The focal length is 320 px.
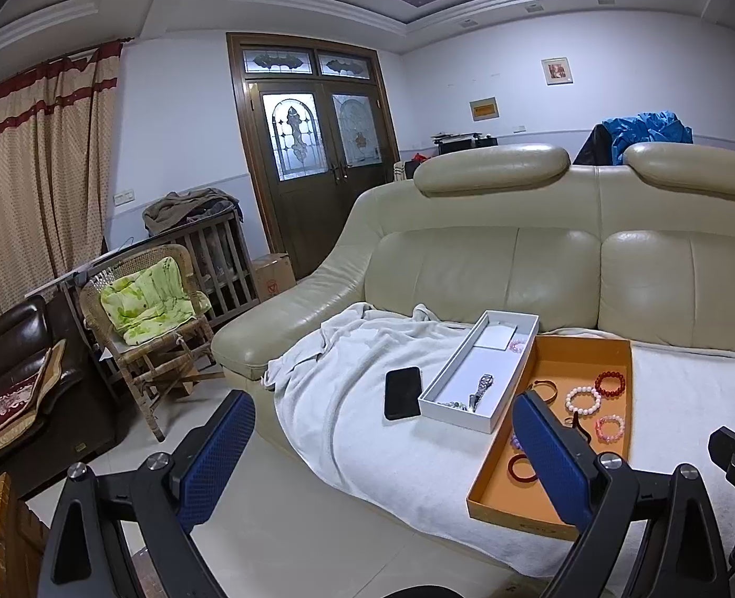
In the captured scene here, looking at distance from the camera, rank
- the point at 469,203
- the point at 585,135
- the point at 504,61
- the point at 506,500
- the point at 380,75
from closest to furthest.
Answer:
the point at 506,500 < the point at 469,203 < the point at 585,135 < the point at 504,61 < the point at 380,75

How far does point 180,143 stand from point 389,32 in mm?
2988

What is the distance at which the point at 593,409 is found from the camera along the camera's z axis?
40.7 cm

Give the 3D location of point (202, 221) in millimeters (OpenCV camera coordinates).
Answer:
(-1018, -478, 1763)

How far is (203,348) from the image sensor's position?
134.9 cm

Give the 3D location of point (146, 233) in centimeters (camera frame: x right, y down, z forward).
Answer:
(-171.1, -50.9, 203.6)

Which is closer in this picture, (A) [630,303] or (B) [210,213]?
(A) [630,303]

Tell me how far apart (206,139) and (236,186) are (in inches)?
20.91

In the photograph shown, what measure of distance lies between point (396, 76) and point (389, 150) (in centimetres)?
130.7

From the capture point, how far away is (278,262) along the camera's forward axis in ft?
8.241

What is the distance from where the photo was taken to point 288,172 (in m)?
3.008

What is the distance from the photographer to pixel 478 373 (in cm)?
60.5

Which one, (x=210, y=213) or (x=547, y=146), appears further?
(x=210, y=213)

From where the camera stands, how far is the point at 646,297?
521 mm

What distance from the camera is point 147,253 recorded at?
1470 millimetres

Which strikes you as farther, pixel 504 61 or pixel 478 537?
pixel 504 61

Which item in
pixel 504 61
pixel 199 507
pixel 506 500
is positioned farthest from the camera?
pixel 504 61

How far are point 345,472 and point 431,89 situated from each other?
16.048ft

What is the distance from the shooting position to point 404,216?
1.121 m

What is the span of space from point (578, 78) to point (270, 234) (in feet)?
12.940

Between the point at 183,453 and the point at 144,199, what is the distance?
2.671 metres

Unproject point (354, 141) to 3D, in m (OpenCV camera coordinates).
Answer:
(-0.173, -1.900, 3.582)

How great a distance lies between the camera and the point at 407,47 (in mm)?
3670
